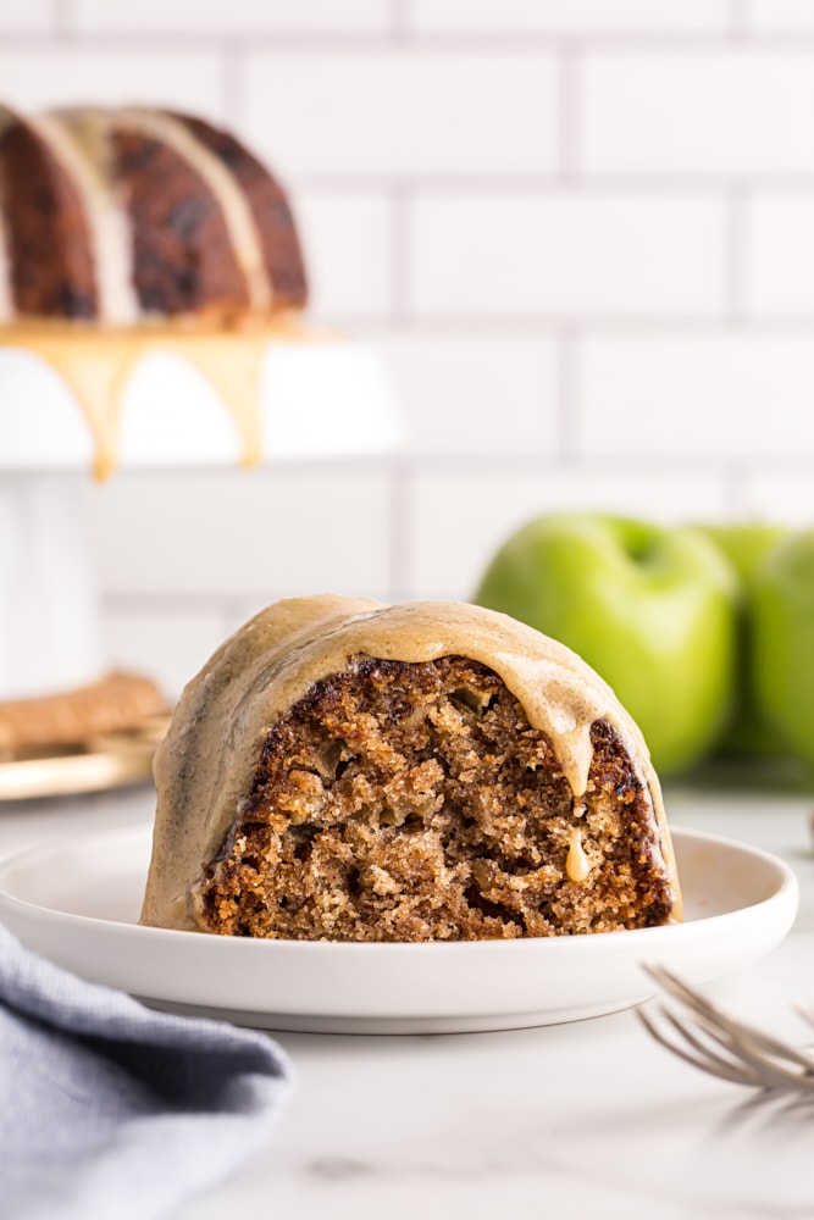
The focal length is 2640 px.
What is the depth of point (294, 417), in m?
0.71
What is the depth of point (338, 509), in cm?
100.4
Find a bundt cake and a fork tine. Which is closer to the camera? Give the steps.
Bundt cake: pixel (405, 786), depth ≈ 52.4 cm
Fork tine: pixel (686, 1054), depth ≈ 46.6 cm
Depths: 46.6 < 52.4
Answer: fork tine
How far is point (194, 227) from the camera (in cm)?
72.3
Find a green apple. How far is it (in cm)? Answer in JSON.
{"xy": [632, 619], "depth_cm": 71.6}
